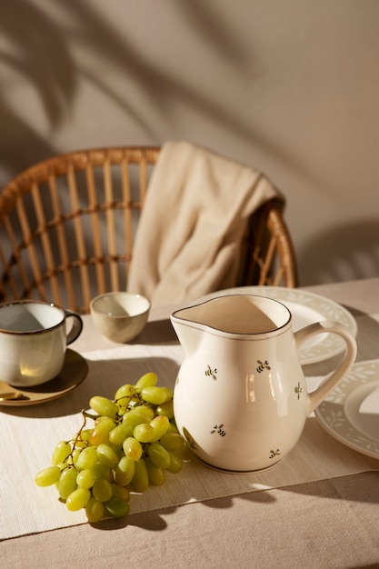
Q1. What does the small ceramic bowl measure across? Measure in meters. Return JSON.
A1. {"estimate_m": 0.07}

Q2. For my lab report, what is the width of the ceramic pitcher? Measure in meters. Return JSON.
A2. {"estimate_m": 0.18}

Q3. Straight-line distance, the white plate at 304,317 to the beige draped cloth at 193,224? Measure in meters. Return JSON.
A3. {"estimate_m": 0.51}

Q4. So how far away from us is the small ceramic bowl in this picture? Measure in meters. Return JSON.
A4. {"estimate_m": 1.38}

